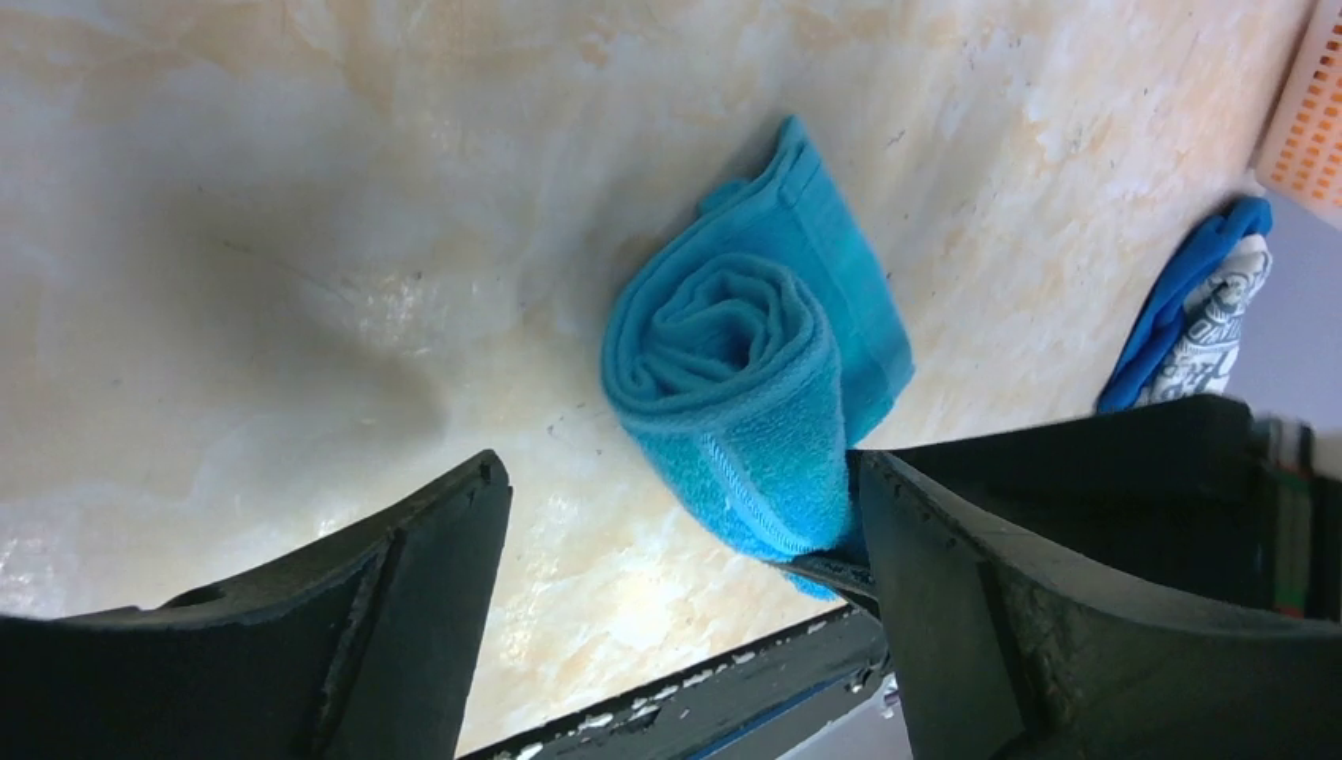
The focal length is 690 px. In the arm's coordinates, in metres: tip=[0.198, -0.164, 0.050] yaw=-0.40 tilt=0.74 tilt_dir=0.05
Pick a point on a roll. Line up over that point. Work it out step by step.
Roll: at (746, 372)
Where the gripper would land: (641, 436)
Error right in the image ~ 0.022 m
Error up in the image ~ 0.014 m
Image right, in the arm's axes = (cos(yaw), sin(yaw)) = (cos(-0.40), sin(-0.40)) = (0.921, -0.389)
Image up, in the arm's axes = (-sin(yaw), cos(yaw)) = (0.389, 0.921)
Move = error right * image right + error up * image up = 0.022 * (0.921, -0.389) + 0.014 * (0.389, 0.921) = (0.026, 0.004) m
New position = tip + move = (0.198, -0.164) + (0.026, 0.004) = (0.224, -0.160) m
Length of the move = sqrt(0.026**2 + 0.004**2) = 0.026 m
Lined up already (within 0.02 m)? 0.026 >= 0.02, so no
